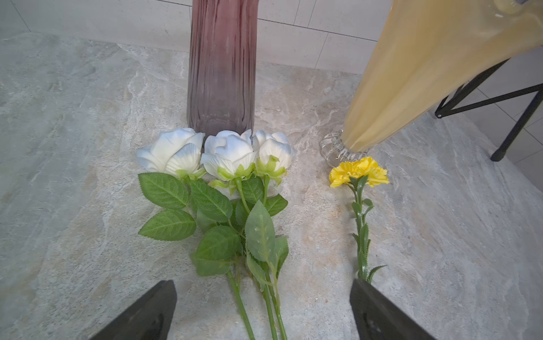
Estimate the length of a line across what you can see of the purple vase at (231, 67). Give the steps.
Actual size: about 7.7 cm
Edge pixels: (189, 66), (255, 68)
Size in pixels = sqrt((255 - 189)^2 + (68 - 66)^2) = 66 px
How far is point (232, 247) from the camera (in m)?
0.204
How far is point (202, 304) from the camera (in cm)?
19.3
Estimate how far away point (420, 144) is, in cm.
41.3
